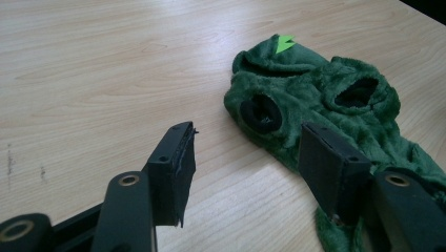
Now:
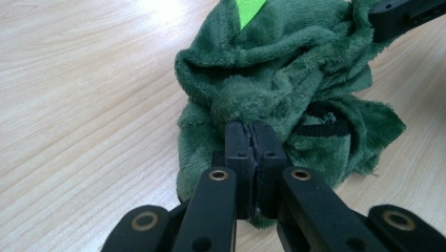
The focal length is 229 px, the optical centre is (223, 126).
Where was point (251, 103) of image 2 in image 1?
moved
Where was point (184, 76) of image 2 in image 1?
moved
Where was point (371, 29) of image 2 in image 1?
moved
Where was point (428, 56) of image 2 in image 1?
out of view
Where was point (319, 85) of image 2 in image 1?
moved
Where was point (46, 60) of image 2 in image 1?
[171, 91]
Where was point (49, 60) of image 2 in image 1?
[174, 91]
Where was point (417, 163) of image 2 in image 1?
out of view
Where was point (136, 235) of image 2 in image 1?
on the gripper
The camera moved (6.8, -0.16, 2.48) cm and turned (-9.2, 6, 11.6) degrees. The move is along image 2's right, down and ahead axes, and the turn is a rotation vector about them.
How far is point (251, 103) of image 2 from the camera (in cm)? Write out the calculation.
Same point in image 1: it moved, so can't triangulate
Estimated depth ~ 10.0 cm
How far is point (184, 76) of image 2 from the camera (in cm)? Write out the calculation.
Same point in image 1: it moved, so can't triangulate
Estimated depth ~ 12.1 cm
